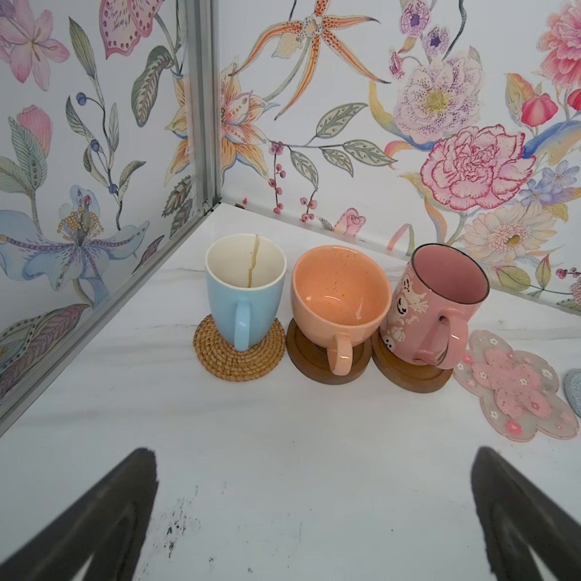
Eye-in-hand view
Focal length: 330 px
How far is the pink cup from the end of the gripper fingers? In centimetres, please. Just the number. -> 27
